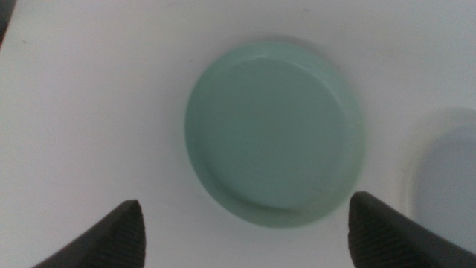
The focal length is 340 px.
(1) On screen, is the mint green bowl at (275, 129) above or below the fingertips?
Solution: Above.
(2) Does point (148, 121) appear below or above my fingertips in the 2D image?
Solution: Above.
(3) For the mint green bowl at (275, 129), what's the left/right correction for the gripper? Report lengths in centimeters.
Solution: 3.7 cm right.
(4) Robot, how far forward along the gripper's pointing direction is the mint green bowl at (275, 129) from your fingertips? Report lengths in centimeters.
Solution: ~23.5 cm.
